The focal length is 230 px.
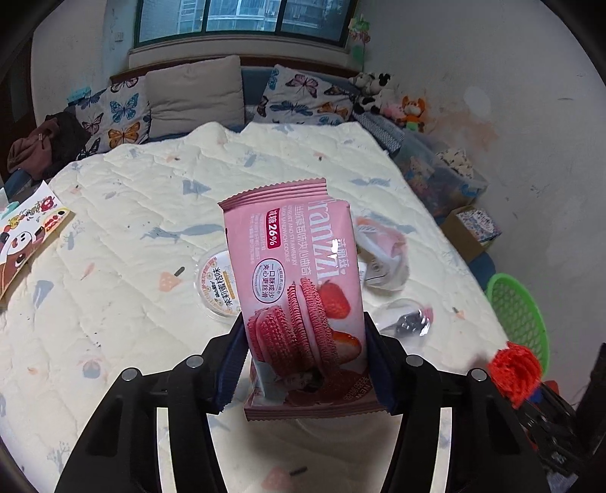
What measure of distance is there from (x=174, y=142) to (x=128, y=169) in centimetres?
11.6

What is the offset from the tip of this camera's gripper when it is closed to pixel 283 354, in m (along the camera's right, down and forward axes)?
(-0.008, 0.007, -0.036)

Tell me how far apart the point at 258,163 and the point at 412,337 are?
0.34 meters

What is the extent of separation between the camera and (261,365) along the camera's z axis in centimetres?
9.6

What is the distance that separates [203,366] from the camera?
0.238 feet

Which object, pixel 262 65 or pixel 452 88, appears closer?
pixel 452 88

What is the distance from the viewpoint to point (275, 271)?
0.332 feet

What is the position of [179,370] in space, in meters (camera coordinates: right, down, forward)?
(-0.044, 0.040, 0.068)

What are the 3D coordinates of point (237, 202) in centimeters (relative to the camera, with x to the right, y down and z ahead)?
(-3.4, -2.9, 11.5)

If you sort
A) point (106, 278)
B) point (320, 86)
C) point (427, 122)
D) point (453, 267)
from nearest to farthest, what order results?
point (106, 278)
point (453, 267)
point (427, 122)
point (320, 86)

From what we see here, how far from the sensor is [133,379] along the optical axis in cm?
5.8

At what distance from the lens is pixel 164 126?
41.24 inches

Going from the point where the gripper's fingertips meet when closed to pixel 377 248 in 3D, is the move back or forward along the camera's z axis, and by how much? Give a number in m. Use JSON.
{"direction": "forward", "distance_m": 0.052}

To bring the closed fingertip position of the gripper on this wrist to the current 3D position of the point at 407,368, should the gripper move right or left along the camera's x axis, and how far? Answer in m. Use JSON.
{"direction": "right", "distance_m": 0.038}

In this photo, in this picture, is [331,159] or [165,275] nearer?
[165,275]

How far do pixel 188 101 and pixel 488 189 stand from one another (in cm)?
168.2

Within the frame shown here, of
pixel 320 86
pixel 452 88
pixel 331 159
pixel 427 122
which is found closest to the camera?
pixel 331 159

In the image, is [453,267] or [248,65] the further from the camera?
[248,65]

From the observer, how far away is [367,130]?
1.31 m

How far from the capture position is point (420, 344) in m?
0.21

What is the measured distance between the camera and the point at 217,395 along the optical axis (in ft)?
0.21

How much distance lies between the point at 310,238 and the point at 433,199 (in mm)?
1033

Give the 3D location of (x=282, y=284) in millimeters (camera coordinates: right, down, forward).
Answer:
(-9, 11, 100)

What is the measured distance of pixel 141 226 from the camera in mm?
245

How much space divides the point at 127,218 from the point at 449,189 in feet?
3.53

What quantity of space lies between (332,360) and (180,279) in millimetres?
184

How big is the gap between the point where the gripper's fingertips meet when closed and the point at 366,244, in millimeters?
90
